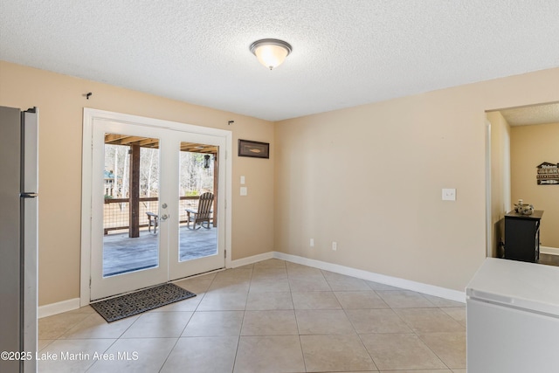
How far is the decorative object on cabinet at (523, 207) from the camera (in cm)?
430.1
